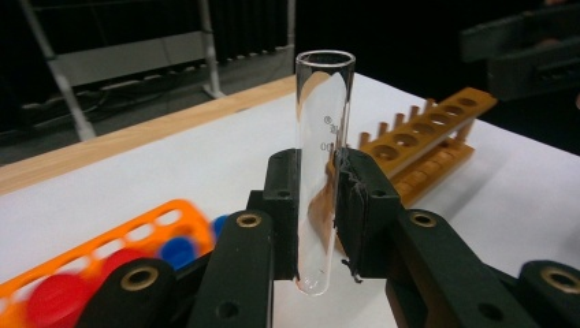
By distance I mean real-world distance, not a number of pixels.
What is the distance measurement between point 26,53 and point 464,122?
2144mm

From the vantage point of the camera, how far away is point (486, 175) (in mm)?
357

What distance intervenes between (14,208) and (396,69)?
1156 mm

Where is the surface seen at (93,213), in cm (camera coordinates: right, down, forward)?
(-19.7, 4.9, 29.5)

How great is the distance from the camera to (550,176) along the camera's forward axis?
1.167 feet

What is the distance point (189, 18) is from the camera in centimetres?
191.2

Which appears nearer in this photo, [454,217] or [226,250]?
[226,250]

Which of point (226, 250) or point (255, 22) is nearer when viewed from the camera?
point (226, 250)

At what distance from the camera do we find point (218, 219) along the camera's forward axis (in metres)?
0.15

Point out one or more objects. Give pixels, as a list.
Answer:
- upright clear glass test tube [323,157]

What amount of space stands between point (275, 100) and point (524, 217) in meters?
0.37

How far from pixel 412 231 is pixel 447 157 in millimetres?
337

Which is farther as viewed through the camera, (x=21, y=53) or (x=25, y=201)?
(x=21, y=53)

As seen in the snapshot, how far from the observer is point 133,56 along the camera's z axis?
1.56 metres

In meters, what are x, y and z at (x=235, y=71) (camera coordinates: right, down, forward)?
(-0.408, -0.699, 2.233)

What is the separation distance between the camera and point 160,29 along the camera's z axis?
5.960 ft

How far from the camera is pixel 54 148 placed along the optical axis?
4.705 feet

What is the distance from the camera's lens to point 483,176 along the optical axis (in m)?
0.35
